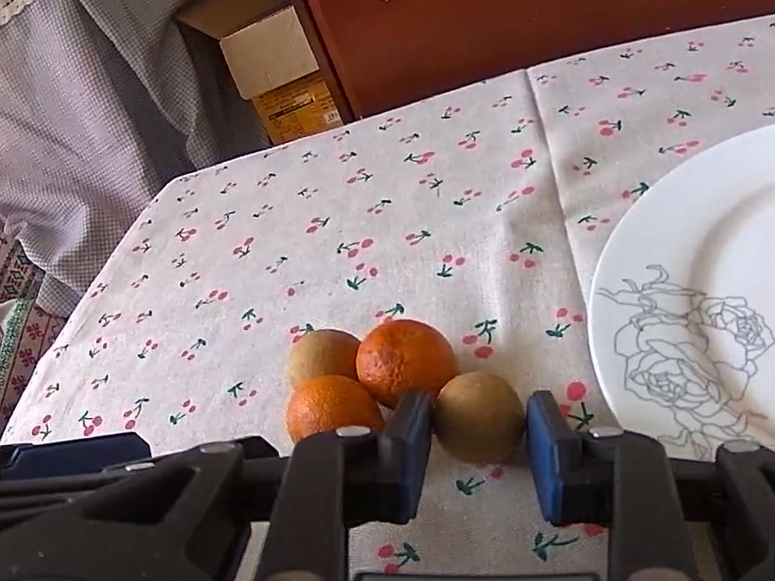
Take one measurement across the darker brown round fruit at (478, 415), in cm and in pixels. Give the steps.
Real span ≈ 2.2 cm
Edge pixels: (478, 372), (478, 466)
Span in the image = 466 - 372 = 94 px
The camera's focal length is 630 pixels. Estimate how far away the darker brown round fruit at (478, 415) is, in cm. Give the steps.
Depth = focal length · real span / span in the image = 630 · 2.2 / 94 = 14.7 cm
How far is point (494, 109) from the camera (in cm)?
35.4
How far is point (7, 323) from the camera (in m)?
0.45
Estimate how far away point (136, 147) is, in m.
0.50
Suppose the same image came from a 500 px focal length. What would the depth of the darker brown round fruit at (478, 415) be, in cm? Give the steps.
Depth = focal length · real span / span in the image = 500 · 2.2 / 94 = 11.7 cm
